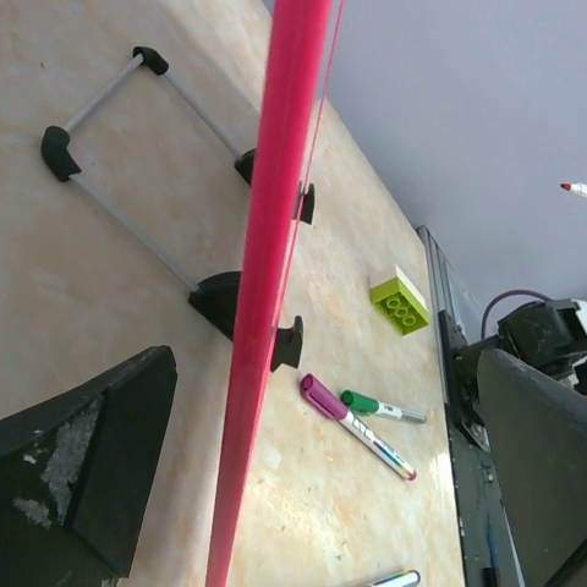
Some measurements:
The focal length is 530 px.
the green brick at (400,302) longest visible dimension	0.074 meters.
width of the green brick at (400,302) in scene	0.042 meters.
the green brick at (400,302) observed depth	0.524 meters.
viewer distance to the purple marker at (345,422)	0.358 meters.
